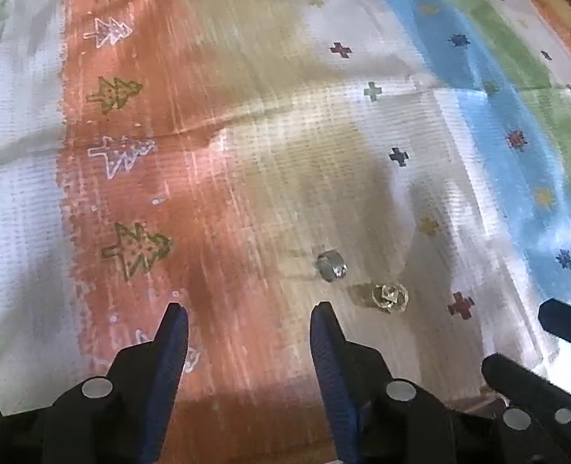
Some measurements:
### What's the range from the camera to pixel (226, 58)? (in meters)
around 0.289 m

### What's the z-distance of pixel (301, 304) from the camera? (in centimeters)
around 23.4 cm

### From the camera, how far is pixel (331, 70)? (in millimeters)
around 302 mm

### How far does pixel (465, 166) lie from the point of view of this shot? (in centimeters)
around 29.1 cm

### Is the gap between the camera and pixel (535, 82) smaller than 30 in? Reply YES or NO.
YES

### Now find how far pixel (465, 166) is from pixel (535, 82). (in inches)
around 8.0 in

